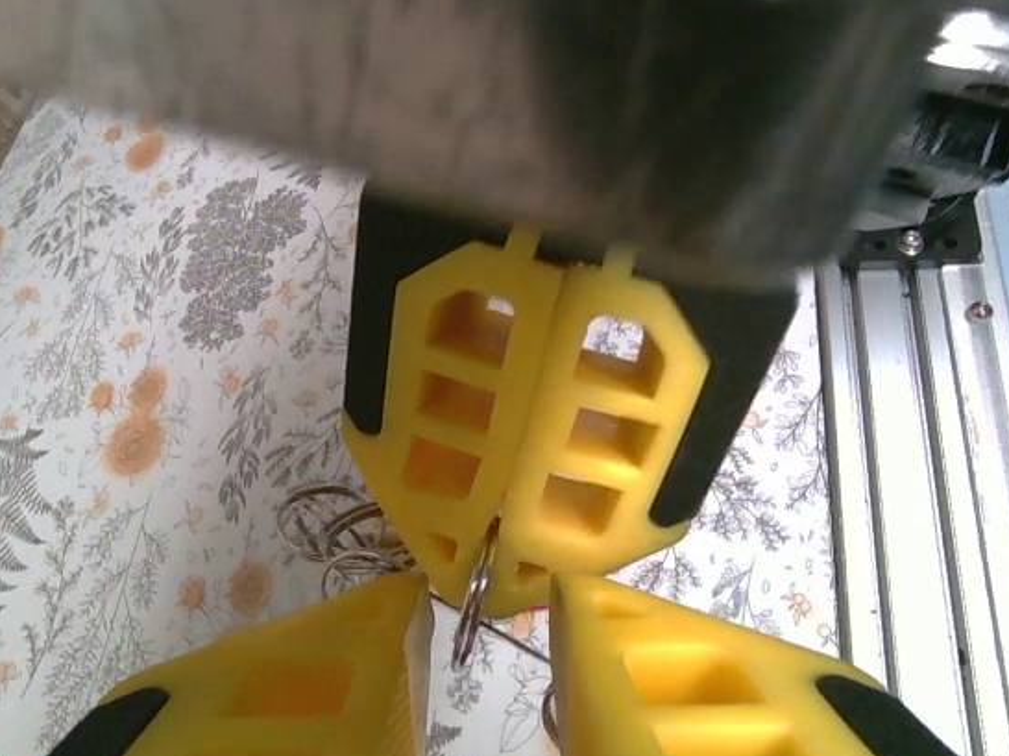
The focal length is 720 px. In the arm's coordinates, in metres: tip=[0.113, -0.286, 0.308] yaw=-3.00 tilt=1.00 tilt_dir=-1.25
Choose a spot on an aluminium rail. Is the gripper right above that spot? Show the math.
Aluminium rail: at (932, 451)
Going straight down, the gripper lands at: (515, 621)
Error right in the image ≈ 0.151 m
Error up in the image ≈ 0.113 m
Image right, in the arm's axes = (cos(yaw), sin(yaw)) = (cos(-3.00), sin(-3.00)) = (-0.990, -0.141)
Image up, in the arm's axes = (-sin(yaw), cos(yaw)) = (0.141, -0.990)
Move = error right × image right + error up × image up = 0.151 × (-0.990, -0.141) + 0.113 × (0.141, -0.990) = (-0.134, -0.133) m
Target = tip + move = (0.113, -0.286) + (-0.134, -0.133) = (-0.021, -0.419) m
Length of the move = √((-0.134)² + (-0.133)²) = 0.189 m
Lined up (within 0.02 m)? 0.189 ≥ 0.02, so no
